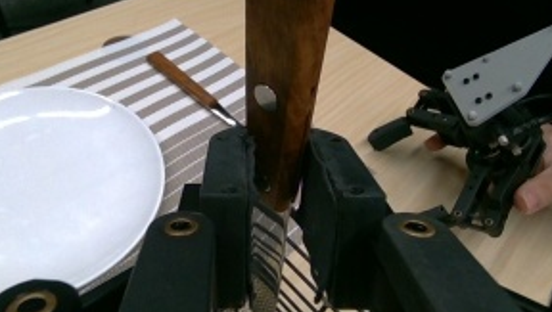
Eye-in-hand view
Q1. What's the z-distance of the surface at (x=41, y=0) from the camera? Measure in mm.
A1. 1427 millimetres

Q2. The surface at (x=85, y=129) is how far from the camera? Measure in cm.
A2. 35.7 centimetres

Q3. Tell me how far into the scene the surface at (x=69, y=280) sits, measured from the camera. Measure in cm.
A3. 26.7 centimetres

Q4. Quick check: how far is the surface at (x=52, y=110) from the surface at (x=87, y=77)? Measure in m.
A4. 0.063 metres

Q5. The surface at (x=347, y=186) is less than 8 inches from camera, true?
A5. yep

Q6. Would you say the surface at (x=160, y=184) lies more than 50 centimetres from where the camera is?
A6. nope

